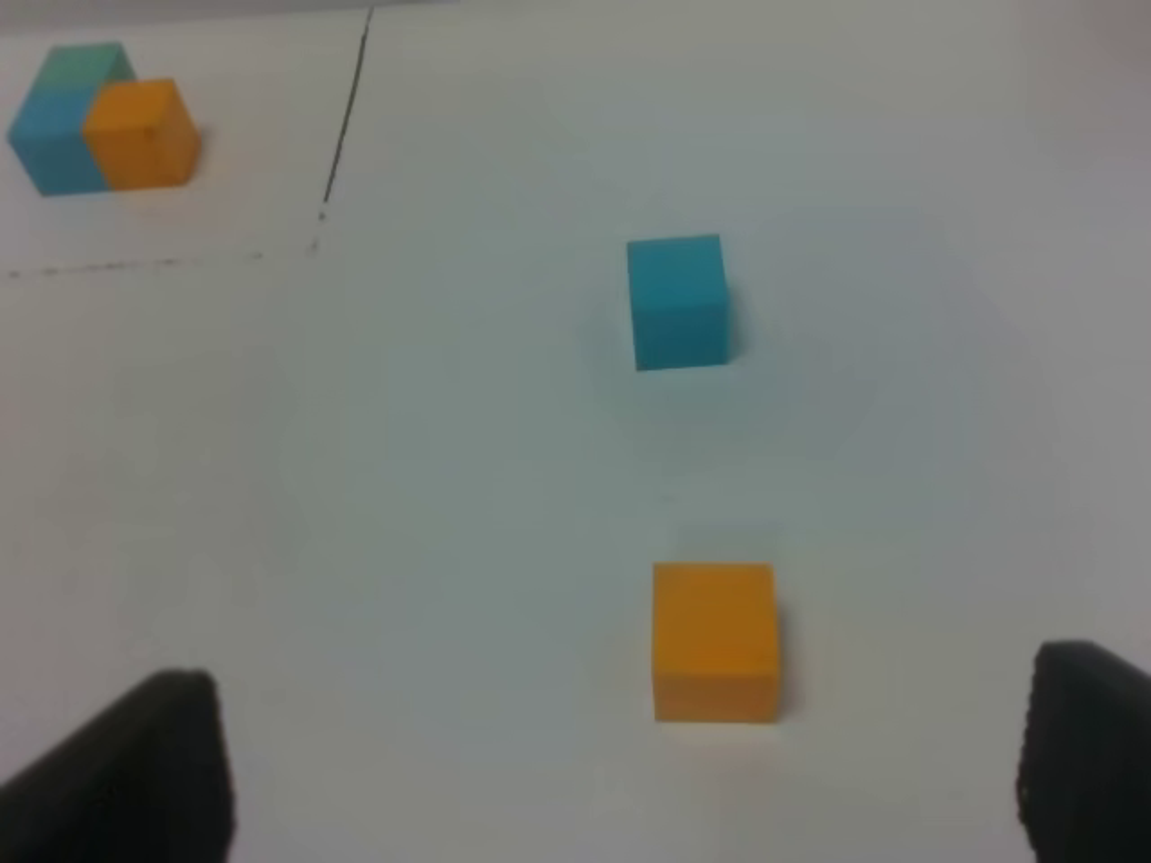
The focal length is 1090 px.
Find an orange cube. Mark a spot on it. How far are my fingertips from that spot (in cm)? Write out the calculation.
Where the fingertips would meet: pixel (601, 705), depth ≈ 12.0 cm
Orange cube: pixel (713, 610), depth ≈ 35.3 cm
Ahead = object depth - fingertip depth = 35.3 - 12.0 = 23.3 cm
Right of the fingertips ≈ 4.1 cm
Down from the fingertips ≈ 2.7 cm
Distance = sqrt(ahead^2 + right^2 + down^2) = sqrt(23.3^2 + 4.1^2 + 2.7^2) = 23.8 cm
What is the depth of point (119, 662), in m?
0.389
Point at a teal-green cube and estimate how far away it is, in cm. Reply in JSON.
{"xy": [74, 67], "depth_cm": 56.9}
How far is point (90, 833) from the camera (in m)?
0.090
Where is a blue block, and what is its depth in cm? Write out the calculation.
Position in the image: (680, 301)
Edges: (676, 238), (684, 365)
Apparent span = sqrt((684 - 676)^2 + (365 - 238)^2) = 127 px
Actual span ≈ 5.4 cm
Depth = focal length * actual span / apparent span = 1090 * 5.4 / 127 = 46.3 cm
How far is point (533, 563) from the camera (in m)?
0.410
